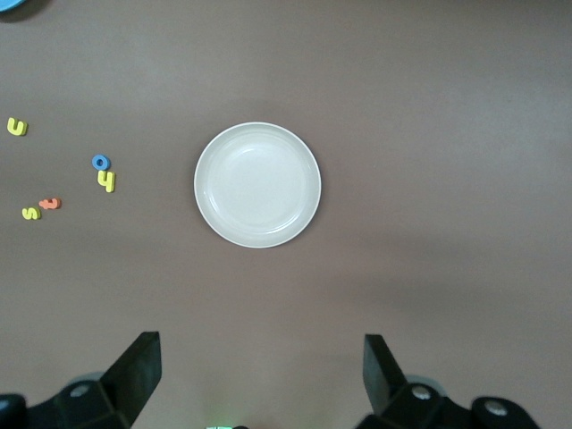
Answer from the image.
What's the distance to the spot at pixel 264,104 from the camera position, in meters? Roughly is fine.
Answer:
Approx. 0.54 m.
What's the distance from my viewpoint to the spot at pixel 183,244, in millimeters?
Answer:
Approx. 592 mm.
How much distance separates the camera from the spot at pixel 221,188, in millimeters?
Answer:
Approx. 563 mm.
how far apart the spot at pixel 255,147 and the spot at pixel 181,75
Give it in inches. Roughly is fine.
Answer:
Approx. 6 in.
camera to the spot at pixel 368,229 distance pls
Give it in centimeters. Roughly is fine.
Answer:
Approx. 58 cm.
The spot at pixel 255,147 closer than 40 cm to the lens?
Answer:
No.
